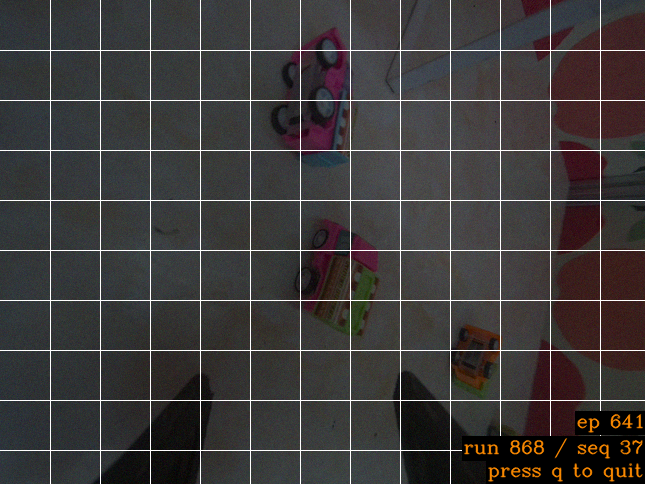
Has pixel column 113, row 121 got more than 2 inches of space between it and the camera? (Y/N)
Y.
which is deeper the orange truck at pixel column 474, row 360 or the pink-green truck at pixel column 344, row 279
The orange truck.
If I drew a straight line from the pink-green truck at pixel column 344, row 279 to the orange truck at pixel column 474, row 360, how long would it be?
7.8 inches.
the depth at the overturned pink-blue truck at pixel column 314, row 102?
4.6 inches.
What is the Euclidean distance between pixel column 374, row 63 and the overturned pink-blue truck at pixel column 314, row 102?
3.8 inches.
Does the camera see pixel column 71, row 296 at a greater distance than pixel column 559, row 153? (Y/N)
N.
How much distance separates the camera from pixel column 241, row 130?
4.9 inches.
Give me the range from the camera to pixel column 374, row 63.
7.3 inches.
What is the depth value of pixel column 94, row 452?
3.7 inches.
